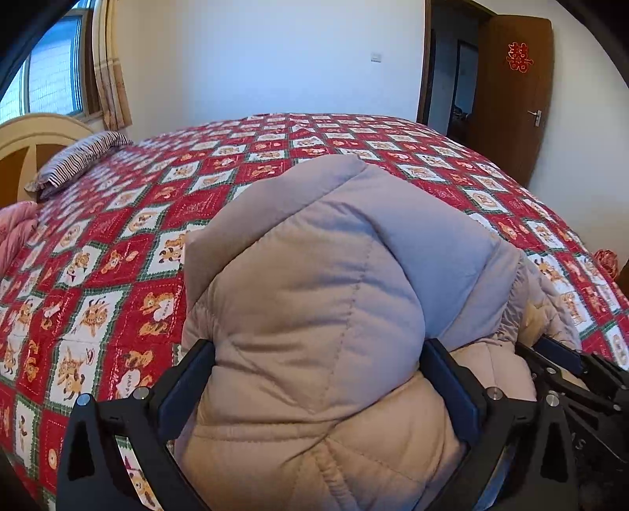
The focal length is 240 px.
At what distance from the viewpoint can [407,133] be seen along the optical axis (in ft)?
2.194

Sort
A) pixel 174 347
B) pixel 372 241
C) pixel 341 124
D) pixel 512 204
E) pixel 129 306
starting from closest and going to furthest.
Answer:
pixel 372 241 < pixel 174 347 < pixel 129 306 < pixel 512 204 < pixel 341 124

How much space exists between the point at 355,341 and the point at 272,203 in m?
0.062

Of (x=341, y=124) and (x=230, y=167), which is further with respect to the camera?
(x=341, y=124)

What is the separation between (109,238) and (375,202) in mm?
378

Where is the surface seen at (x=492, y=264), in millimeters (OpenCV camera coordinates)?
(90, -4, 101)

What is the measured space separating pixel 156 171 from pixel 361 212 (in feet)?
1.911

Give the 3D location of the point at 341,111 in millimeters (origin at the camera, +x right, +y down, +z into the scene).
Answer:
(197, -1285, 1635)

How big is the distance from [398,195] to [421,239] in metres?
0.021

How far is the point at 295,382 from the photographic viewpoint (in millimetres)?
77

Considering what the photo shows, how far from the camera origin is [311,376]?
78 mm

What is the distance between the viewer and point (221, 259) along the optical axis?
0.098 metres

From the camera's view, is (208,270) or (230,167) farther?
(230,167)

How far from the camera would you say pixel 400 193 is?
0.098 m

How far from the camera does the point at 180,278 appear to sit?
210mm

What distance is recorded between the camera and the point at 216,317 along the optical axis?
3.75 inches

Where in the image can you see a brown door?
(511, 98)

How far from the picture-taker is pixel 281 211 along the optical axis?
9.4 centimetres

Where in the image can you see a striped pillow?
(79,158)
